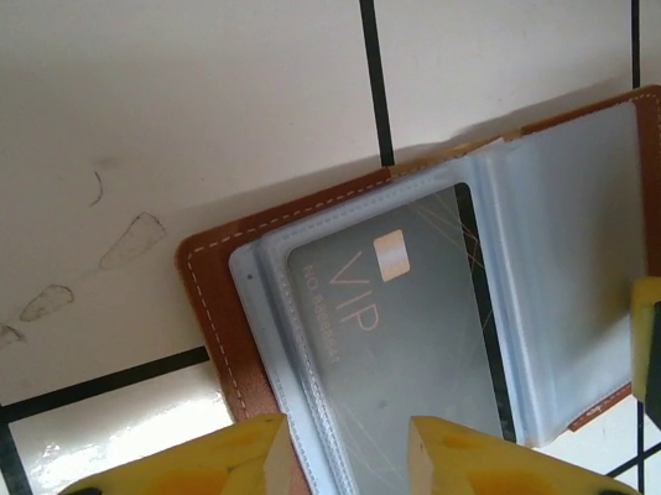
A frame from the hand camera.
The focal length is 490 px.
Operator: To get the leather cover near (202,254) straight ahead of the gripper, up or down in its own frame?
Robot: In the gripper frame, pointing straight at the leather cover near (202,254) requires the gripper to move up.
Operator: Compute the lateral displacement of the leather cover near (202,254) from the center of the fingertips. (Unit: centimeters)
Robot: Measured sideways from the fingers, the position of the leather cover near (202,254) is 3.1 cm to the left.
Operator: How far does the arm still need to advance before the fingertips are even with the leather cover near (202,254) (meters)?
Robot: Only counting the approach direction, the leather cover near (202,254) is forward of the fingertip plane by 0.025 m.
